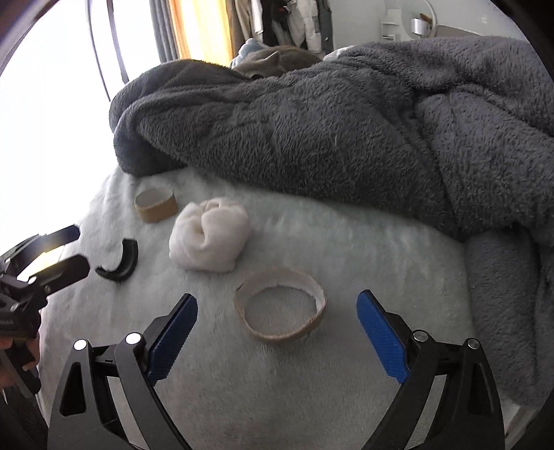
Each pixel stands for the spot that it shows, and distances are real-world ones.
If I drew a straight line from the spot at pixel column 340, row 105 to the spot at pixel column 287, row 143, how long would it be?
around 6.9 cm

Point to the wad.
column 209, row 238

Give me the depth of the spot at pixel column 236, row 402.
around 9.0 cm

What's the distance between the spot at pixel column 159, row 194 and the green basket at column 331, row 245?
not in frame

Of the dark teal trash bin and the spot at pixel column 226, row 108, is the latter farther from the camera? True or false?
no dark teal trash bin visible

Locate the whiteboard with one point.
not in this picture

